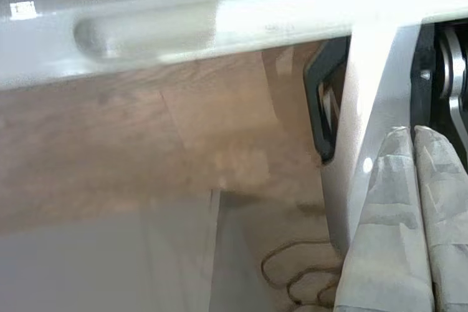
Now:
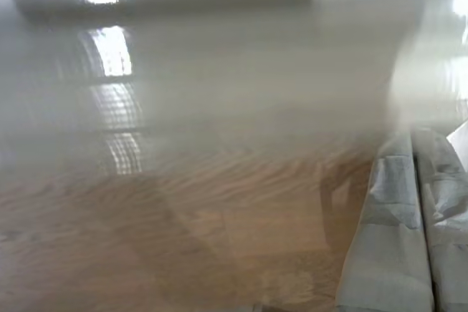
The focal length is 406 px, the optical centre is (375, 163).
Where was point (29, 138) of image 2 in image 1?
out of view
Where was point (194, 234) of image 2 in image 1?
[135, 119]
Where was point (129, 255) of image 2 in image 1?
[67, 147]
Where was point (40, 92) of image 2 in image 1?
out of view
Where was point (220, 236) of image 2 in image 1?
[164, 118]
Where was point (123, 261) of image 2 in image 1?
[62, 155]
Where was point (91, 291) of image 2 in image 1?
[33, 190]
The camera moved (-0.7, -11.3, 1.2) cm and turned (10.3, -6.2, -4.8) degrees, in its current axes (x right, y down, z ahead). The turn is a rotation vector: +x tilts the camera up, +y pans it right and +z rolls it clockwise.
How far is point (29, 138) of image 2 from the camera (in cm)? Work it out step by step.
In image 1: out of view, so can't triangulate
Depth ~ 66.1 cm
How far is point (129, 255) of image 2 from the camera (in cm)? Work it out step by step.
In image 1: (67, 147)
Lens distortion: small
Without the rotation = (67, 147) rotated by (-10.3, 6.2, 4.8) degrees = (130, 196)
Disparity in y = 196 - 255 = -59 px
Pixels from centre = 196 - 163 = 33 px
Depth = (focal length * move down - pixels from centre * move ahead) / disparity = (406 * (-11.3) - 33 * 1.2) / (-59) = (-4587.8 - 39.6) / (-59) = -4627.4 / (-59) = 78.4 cm
